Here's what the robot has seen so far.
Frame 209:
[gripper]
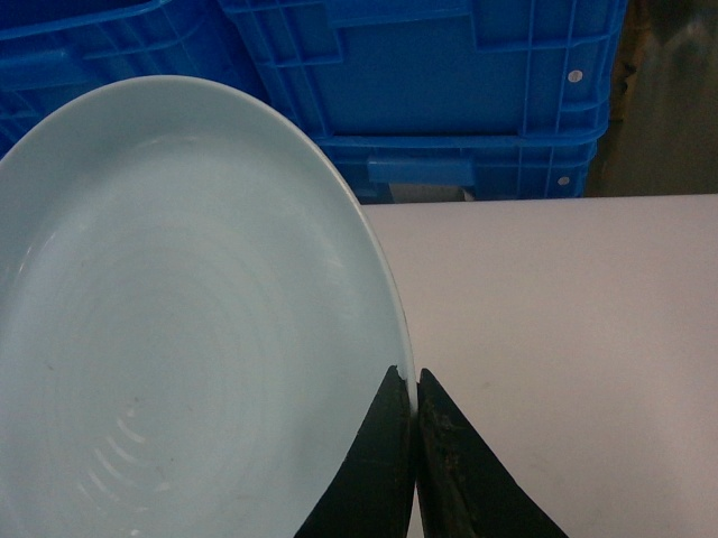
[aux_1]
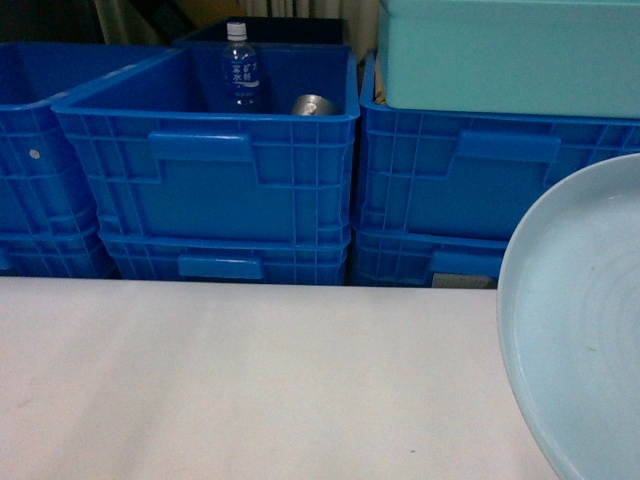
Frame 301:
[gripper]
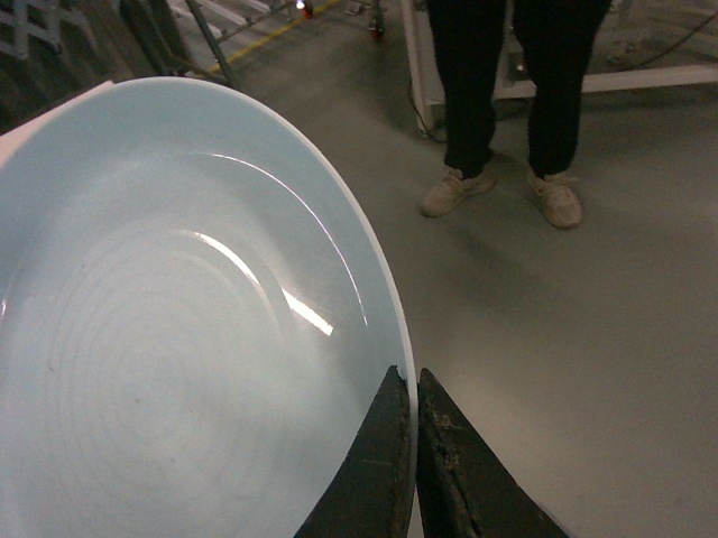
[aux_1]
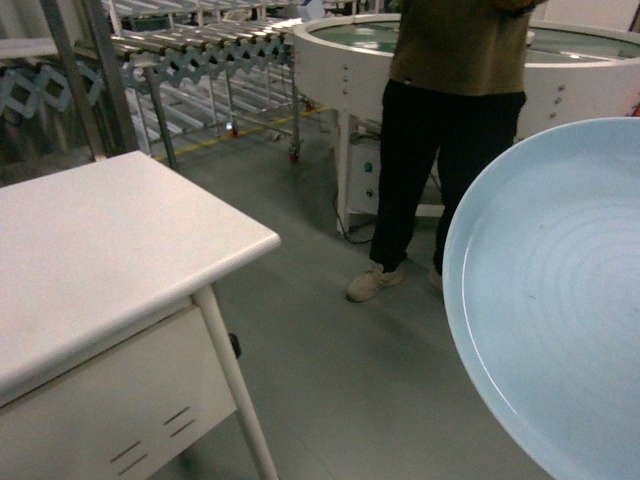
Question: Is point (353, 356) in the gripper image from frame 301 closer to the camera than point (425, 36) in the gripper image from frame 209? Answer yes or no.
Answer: yes

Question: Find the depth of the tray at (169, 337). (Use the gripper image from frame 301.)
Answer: 0.134 meters

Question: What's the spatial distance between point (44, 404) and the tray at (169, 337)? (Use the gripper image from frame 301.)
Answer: 0.052 meters

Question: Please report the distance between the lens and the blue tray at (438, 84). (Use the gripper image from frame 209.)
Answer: 0.369 meters

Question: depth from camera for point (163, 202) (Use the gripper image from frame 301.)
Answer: 0.138 meters

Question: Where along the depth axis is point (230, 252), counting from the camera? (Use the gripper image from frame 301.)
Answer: 0.130 meters

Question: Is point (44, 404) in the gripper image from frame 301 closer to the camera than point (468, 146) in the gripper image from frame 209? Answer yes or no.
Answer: yes

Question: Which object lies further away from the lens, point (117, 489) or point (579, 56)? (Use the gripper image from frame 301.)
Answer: point (579, 56)

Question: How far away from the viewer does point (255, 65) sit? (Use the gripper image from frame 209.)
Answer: 0.435 meters

